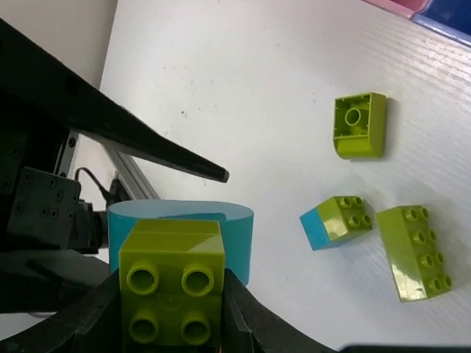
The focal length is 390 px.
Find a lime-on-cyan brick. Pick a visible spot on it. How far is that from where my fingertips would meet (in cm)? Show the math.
Where the fingertips would meet: at (174, 274), depth ~ 14.9 cm
Lime-on-cyan brick: at (340, 220), depth ~ 29.7 cm
Forward = object depth - fingertip depth = 29.7 - 14.9 = 14.8 cm
Right of the fingertips ~ 12.2 cm
Down from the fingertips ~ -2.3 cm
Total distance = sqrt(forward**2 + right**2 + down**2) = sqrt(14.8**2 + 12.2**2 + (-2.3)**2) = 19.3 cm
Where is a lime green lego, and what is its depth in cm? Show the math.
Pixel: (417, 264)
Opposite edges: (400, 206), (428, 297)
Size in pixels = sqrt((428 - 400)**2 + (297 - 206)**2) = 95 px
Actual size ~ 6.1 cm
Depth = focal length * actual size / size in pixels = 390 * 6.1 / 95 = 25.0 cm
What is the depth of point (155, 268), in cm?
11.3
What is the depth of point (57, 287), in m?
0.162
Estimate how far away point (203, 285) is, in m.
0.114
